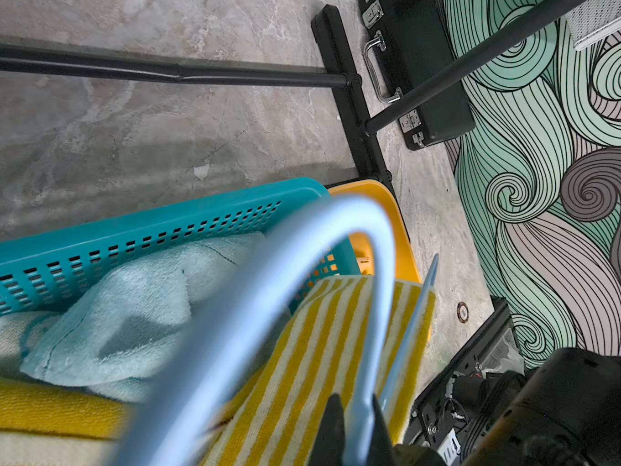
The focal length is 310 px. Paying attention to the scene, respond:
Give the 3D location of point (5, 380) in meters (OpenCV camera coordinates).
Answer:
(-0.186, 0.086, 0.219)

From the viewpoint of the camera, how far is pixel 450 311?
58.0 centimetres

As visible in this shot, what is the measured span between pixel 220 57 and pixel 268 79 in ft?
0.203

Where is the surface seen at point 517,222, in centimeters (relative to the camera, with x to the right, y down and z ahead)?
(48.8, -2.3, 65.9)

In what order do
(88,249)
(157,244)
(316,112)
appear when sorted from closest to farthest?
(88,249)
(157,244)
(316,112)

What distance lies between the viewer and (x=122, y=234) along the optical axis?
227 mm

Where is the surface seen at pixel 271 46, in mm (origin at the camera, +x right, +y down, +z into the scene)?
(-53, -254, 456)

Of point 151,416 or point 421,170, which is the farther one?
point 421,170

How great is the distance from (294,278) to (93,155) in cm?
33.7

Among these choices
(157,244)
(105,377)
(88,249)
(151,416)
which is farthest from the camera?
(157,244)

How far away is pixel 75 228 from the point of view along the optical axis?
213 millimetres

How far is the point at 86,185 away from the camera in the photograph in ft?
1.024

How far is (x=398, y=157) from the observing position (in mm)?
577

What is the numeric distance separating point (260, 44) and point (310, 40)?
0.098 metres

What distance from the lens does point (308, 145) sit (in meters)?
0.462

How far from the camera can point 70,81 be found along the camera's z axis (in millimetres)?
320

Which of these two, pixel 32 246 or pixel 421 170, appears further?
pixel 421 170

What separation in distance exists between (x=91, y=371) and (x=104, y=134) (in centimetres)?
22.2

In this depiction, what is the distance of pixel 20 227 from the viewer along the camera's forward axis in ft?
0.934

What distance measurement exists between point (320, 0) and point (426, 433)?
70.1cm

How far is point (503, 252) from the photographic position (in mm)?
701

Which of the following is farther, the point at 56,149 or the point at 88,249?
the point at 56,149

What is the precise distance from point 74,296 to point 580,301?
0.845 metres
